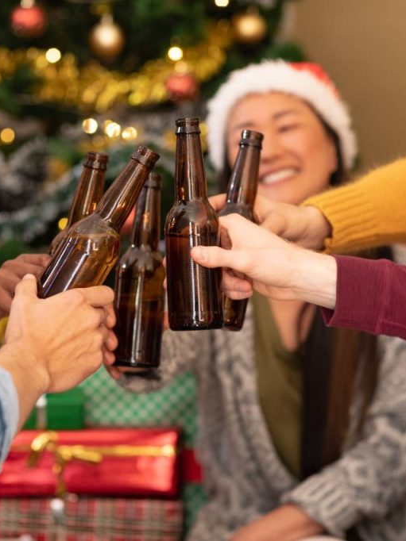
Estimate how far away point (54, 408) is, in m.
1.905
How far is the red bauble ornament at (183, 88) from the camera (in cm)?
254.1
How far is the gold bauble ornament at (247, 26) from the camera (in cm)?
260.7
